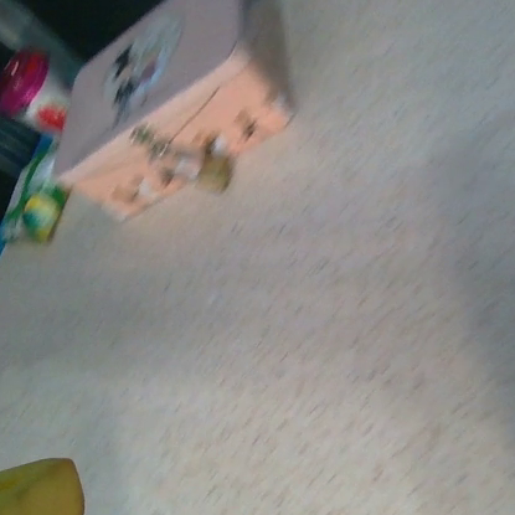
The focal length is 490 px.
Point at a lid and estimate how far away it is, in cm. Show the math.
Location: (22, 75)
Edges: (0, 112), (39, 52)
Apparent size = √((39 - 0)² + (112 - 52)²) = 72 px
Real size ≈ 9.5 cm
Depth = focal length × real size / apparent size = 490 × 9.5 / 72 = 64.7 cm
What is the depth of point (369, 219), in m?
0.360
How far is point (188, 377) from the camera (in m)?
0.395
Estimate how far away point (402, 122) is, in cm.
38.0
